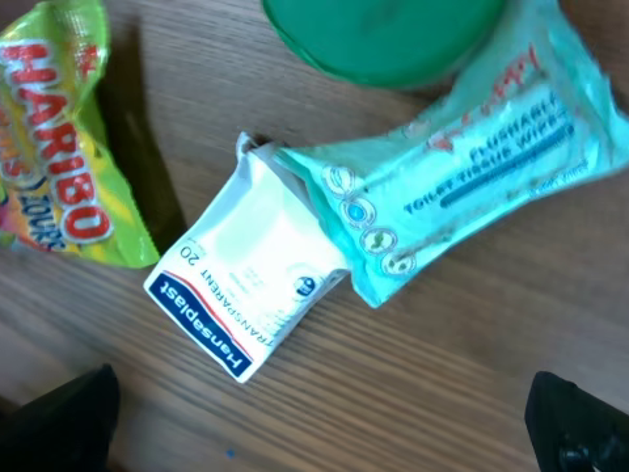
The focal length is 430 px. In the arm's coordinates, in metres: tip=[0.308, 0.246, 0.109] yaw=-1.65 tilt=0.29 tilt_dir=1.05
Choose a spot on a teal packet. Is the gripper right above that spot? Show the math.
Teal packet: at (528, 135)
Going straight down, the gripper lands at: (378, 259)
Error right in the picture ≈ 0.050 m
Error up in the picture ≈ 0.051 m
Picture right, in the arm's axes = (cos(yaw), sin(yaw)) = (cos(-1.65), sin(-1.65)) = (-0.079, -0.997)
Picture up, in the arm's axes = (-sin(yaw), cos(yaw)) = (0.997, -0.079)
Move = error right * picture right + error up * picture up = 0.050 * (-0.079, -0.997) + 0.051 * (0.997, -0.079) = (0.047, -0.054) m
New position = tip + move = (0.308, 0.246) + (0.047, -0.054) = (0.355, 0.192) m
Distance to move = sqrt(0.047^2 + (-0.054)^2) = 0.072 m
Lined up (within 0.02 m)? 0.072 >= 0.02, so no
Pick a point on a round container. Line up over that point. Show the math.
Round container: at (380, 43)
Going straight down, the gripper lands at: (378, 259)
Error right in the picture ≈ 0.003 m
Error up in the picture ≈ 0.076 m
Picture right, in the arm's axes = (cos(yaw), sin(yaw)) = (cos(-1.65), sin(-1.65)) = (-0.079, -0.997)
Picture up, in the arm's axes = (-sin(yaw), cos(yaw)) = (0.997, -0.079)
Move = error right * picture right + error up * picture up = 0.003 * (-0.079, -0.997) + 0.076 * (0.997, -0.079) = (0.076, -0.009) m
New position = tip + move = (0.308, 0.246) + (0.076, -0.009) = (0.384, 0.237) m
Distance to move = sqrt(0.076^2 + (-0.009)^2) = 0.077 m
Lined up to begin with (within 0.02 m)? 0.077 >= 0.02, so no
